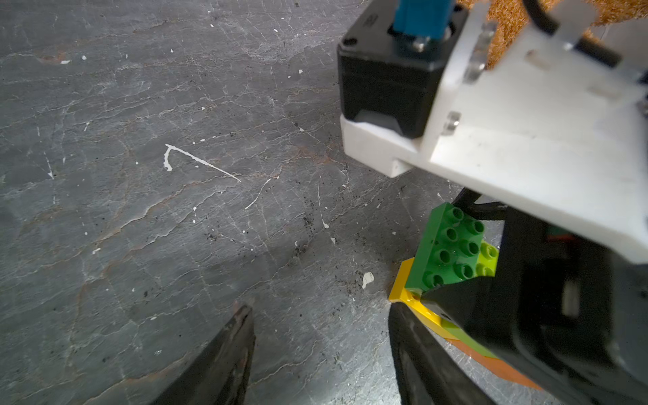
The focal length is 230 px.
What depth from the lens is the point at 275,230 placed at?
18.0 cm

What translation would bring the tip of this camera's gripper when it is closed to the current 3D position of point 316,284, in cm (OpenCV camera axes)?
(-0.6, 1.3, 7.4)

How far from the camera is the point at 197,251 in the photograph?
0.534 feet

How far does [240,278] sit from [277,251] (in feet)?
0.101

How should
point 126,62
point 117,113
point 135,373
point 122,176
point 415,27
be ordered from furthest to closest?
point 126,62 → point 117,113 → point 122,176 → point 135,373 → point 415,27

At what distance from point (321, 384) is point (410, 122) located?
6.18 inches

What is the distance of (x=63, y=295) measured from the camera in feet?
0.454

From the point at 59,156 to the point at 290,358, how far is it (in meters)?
0.220

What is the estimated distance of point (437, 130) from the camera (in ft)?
0.218

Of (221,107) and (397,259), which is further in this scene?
(221,107)

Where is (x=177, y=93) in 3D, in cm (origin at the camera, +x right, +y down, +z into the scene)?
(-13.8, -8.8, 21.5)

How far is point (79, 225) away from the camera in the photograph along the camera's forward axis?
0.155 meters

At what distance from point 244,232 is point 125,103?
156 mm

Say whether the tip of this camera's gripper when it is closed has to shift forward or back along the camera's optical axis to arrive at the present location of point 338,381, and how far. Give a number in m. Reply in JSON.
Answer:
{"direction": "forward", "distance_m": 0.052}

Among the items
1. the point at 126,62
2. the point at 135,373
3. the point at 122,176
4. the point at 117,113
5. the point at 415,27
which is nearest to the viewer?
the point at 415,27

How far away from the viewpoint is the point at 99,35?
0.225m

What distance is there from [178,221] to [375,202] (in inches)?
6.33

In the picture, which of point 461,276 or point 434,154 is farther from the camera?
point 461,276

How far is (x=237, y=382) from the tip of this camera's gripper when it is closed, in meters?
0.037

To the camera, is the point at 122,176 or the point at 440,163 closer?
the point at 440,163

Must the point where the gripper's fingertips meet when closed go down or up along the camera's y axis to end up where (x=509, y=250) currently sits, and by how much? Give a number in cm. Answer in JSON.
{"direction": "up", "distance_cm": 3.2}

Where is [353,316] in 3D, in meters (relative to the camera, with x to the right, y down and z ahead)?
(0.022, 0.084, 0.165)

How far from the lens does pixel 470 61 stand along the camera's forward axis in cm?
6.0

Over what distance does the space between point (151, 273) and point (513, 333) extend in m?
0.192

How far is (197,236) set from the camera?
0.548 feet

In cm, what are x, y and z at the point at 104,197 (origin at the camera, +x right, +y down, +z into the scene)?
(-16.0, 0.3, 16.5)

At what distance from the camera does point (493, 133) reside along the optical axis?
67 millimetres
